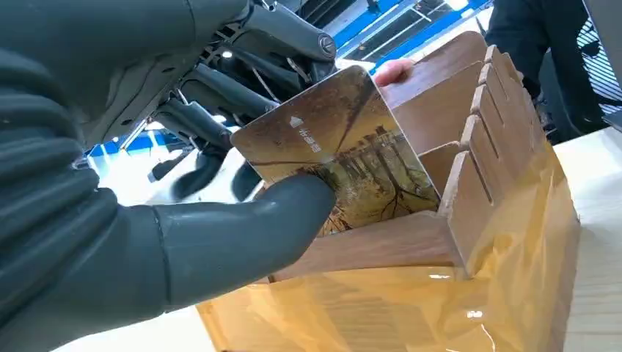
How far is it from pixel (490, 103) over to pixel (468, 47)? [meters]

Approximately 0.077m

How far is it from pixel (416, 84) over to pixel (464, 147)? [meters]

Approximately 0.116m

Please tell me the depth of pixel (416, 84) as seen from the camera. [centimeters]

Approximately 19.9cm

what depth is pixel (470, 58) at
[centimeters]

Approximately 17.8cm

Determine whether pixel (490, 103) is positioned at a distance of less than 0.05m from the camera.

No

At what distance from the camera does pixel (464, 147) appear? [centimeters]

Approximately 9.5cm

